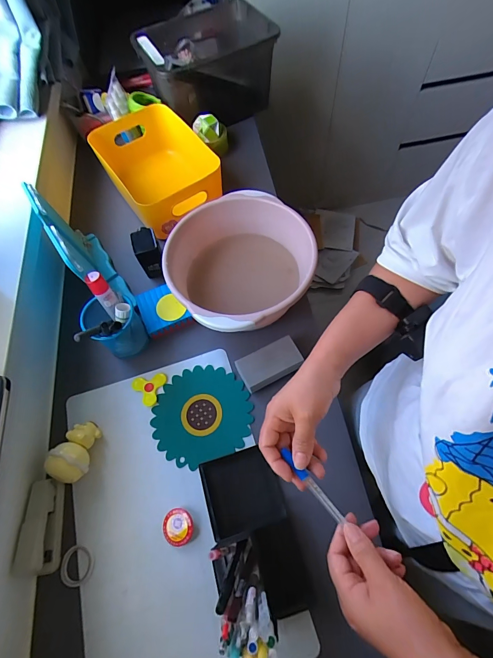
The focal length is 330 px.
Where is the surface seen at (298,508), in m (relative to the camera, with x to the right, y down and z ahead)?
(0.078, 0.270, 0.495)

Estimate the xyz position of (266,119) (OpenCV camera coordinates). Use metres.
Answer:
(0.065, -0.664, 1.045)

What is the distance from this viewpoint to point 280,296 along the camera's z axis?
71.4 centimetres

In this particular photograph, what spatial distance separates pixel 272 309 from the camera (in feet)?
1.706

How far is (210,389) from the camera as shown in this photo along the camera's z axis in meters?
0.581

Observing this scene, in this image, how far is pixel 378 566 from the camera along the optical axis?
307 millimetres

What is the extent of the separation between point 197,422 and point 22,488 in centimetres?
26.7

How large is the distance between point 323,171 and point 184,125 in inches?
37.74

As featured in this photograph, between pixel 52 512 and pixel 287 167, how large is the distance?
134.4cm

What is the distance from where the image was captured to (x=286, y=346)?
56.8 cm

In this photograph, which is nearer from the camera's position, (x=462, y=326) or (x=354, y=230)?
(x=462, y=326)

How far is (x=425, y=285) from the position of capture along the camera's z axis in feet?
1.233

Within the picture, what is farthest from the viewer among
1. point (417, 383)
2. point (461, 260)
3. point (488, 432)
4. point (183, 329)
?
point (183, 329)

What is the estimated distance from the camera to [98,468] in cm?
53.5

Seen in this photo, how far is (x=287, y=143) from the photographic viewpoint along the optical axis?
123.4 cm

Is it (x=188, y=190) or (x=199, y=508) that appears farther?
(x=188, y=190)

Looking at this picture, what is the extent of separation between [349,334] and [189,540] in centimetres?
37.4

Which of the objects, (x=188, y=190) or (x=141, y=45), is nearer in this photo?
(x=188, y=190)

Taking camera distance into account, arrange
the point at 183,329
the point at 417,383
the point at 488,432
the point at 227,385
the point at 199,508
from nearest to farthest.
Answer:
the point at 488,432, the point at 417,383, the point at 199,508, the point at 227,385, the point at 183,329

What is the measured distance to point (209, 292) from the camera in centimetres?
70.3

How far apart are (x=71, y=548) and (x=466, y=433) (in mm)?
546

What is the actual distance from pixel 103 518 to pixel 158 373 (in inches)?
9.32

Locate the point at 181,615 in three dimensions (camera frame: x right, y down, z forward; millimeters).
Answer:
(-90, 391, 450)
